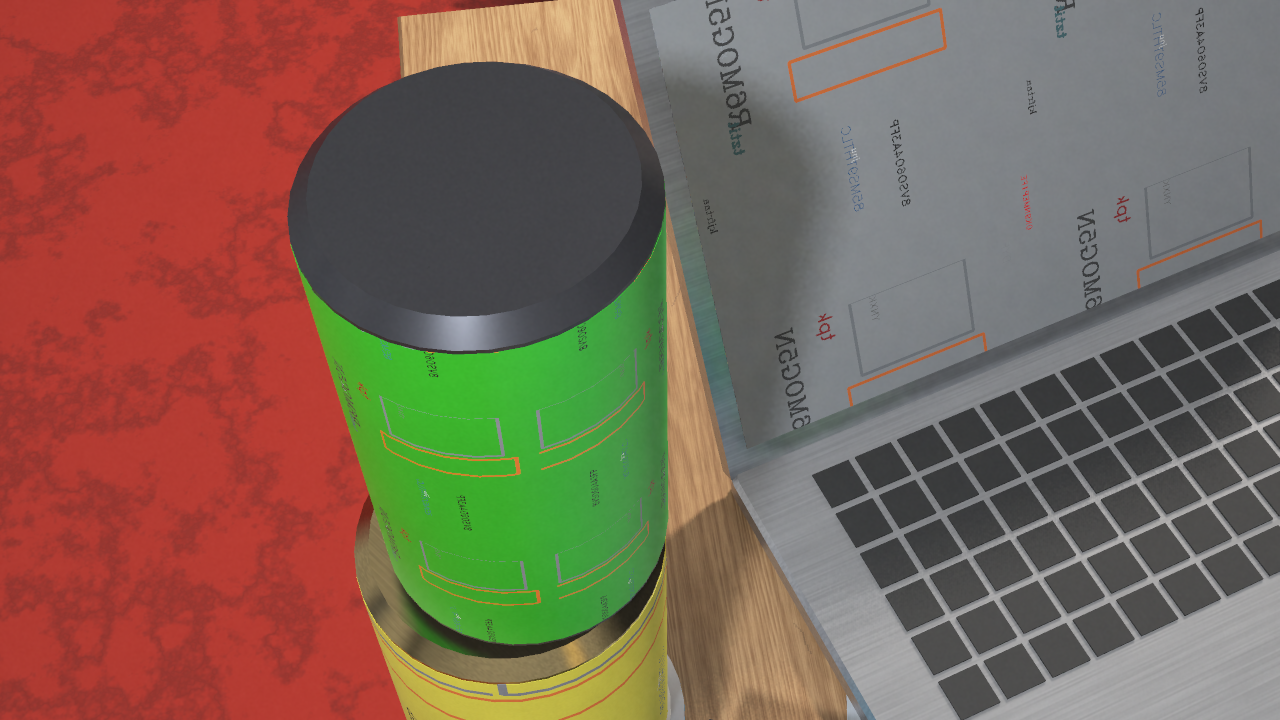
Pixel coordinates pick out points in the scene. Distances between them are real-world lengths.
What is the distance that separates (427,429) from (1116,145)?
42.3 cm

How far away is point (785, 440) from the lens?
623 mm

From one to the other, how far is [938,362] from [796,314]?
7.1cm

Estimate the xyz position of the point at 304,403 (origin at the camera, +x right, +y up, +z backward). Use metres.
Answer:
(-0.320, -0.041, -1.514)

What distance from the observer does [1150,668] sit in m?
0.572

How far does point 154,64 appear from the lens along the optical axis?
1777mm

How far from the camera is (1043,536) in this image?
60.2 cm

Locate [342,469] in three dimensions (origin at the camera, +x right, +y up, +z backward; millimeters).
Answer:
(-276, -101, -1472)

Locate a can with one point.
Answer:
(497, 339)

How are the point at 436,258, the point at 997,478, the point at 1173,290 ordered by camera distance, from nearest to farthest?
1. the point at 436,258
2. the point at 997,478
3. the point at 1173,290

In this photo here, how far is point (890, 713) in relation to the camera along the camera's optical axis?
22.20 inches

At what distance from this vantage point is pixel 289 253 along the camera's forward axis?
1.619m

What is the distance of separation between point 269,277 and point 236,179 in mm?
141

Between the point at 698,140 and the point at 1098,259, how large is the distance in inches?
7.47

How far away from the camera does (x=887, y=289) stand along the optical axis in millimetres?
612

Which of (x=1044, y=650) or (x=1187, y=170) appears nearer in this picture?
(x=1044, y=650)

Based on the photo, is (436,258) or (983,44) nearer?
(436,258)

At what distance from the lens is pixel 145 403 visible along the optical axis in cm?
151.8
